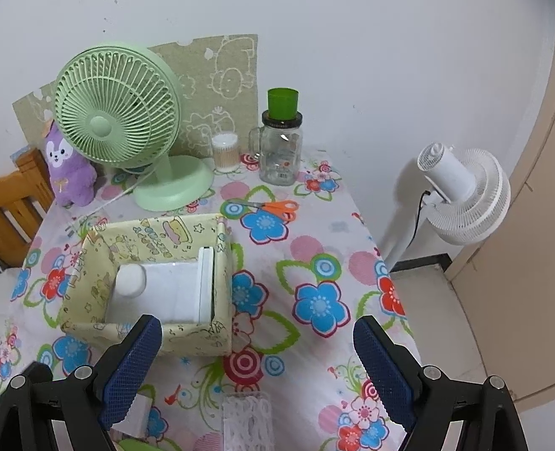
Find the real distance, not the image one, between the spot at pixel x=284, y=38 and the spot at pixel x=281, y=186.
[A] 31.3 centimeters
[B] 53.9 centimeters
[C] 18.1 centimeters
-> [A] 31.3 centimeters
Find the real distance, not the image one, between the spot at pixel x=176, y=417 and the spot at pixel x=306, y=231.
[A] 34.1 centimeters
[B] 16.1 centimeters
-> [A] 34.1 centimeters
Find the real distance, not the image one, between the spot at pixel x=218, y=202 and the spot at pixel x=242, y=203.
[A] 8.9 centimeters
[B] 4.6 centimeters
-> [B] 4.6 centimeters
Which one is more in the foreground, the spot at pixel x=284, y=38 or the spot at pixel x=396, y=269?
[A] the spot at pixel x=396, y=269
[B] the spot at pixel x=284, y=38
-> [B] the spot at pixel x=284, y=38
